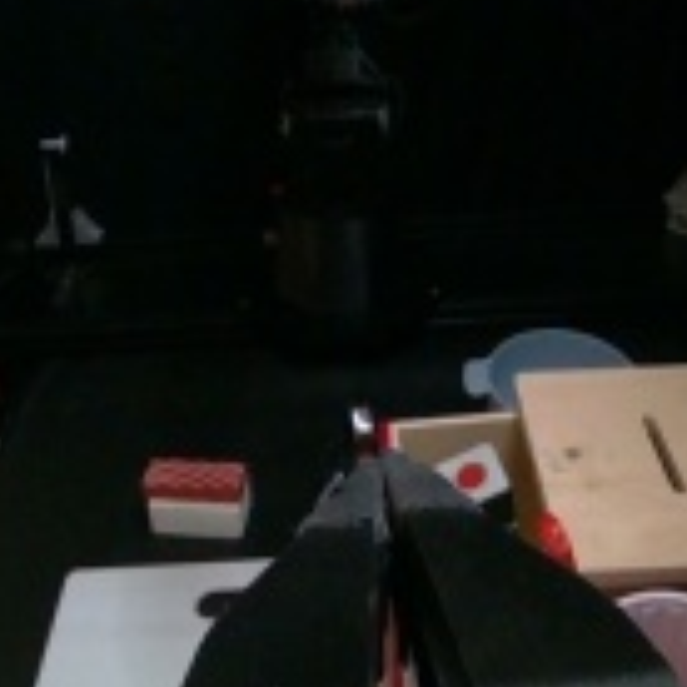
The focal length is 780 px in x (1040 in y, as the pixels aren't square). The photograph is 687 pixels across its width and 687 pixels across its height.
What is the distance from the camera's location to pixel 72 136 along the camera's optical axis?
1.04 m

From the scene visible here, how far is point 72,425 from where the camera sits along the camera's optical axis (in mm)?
691

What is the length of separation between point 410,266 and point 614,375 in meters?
0.37

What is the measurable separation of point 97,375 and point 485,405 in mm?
369

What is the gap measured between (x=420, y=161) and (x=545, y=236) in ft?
0.59

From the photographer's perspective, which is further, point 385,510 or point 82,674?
point 82,674

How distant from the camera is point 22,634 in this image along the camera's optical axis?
1.697ft

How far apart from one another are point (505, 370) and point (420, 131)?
0.39 m

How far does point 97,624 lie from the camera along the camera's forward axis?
521mm

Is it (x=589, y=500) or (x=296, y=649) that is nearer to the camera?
(x=296, y=649)

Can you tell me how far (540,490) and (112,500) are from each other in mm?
348

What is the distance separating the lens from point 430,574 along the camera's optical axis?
9.7 cm

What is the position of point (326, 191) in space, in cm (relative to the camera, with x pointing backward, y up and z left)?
(-74.7, 10.7, 1.6)

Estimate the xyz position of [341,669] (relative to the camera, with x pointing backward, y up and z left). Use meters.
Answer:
(-0.078, -0.025, 0.000)

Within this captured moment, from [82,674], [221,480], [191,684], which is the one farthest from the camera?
[221,480]

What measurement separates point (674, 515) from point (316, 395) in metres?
0.37

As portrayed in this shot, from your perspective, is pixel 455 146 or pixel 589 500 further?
pixel 455 146

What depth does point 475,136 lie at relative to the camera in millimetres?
1016

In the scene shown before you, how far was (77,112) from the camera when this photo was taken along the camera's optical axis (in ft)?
3.36

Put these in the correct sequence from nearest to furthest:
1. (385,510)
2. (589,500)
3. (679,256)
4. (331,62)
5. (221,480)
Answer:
1. (385,510)
2. (589,500)
3. (221,480)
4. (331,62)
5. (679,256)

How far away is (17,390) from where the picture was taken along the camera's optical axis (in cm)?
73.3

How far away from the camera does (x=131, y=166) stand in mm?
1056

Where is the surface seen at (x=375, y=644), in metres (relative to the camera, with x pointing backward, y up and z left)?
(-0.083, -0.025, -0.004)
